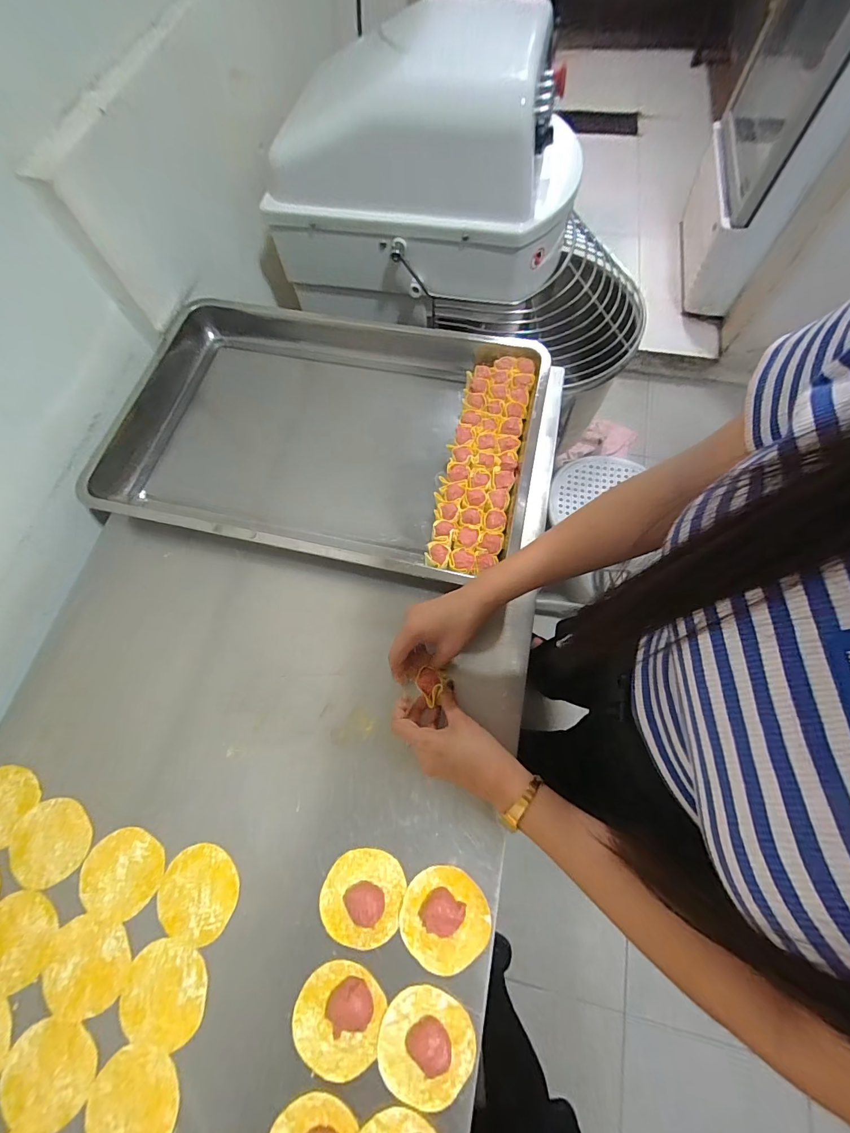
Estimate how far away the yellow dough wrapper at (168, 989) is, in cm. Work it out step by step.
Endpoints: (167, 938), (167, 1054)
Actual span ≈ 11.1 cm
Apparent span = 1054 − 938 = 116 px
Focal length ≈ 410 px
Depth = focal length × actual span / apparent span = 410 × 11.1 / 116 = 39.2 cm
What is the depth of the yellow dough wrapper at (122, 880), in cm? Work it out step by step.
Endpoints: (122, 828), (122, 922)
Actual span ≈ 9.9 cm
Apparent span = 922 − 828 = 94 px
Depth = focal length × actual span / apparent span = 410 × 9.9 / 94 = 43.2 cm
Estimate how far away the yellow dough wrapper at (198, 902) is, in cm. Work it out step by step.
Endpoints: (199, 843), (199, 948)
Actual span ≈ 10.8 cm
Apparent span = 948 − 843 = 105 px
Depth = focal length × actual span / apparent span = 410 × 10.8 / 105 = 42.2 cm
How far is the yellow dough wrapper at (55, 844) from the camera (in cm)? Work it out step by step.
Endpoints: (49, 799), (49, 888)
Actual span ≈ 9.7 cm
Apparent span = 888 − 799 = 89 px
Depth = focal length × actual span / apparent span = 410 × 9.7 / 89 = 44.7 cm
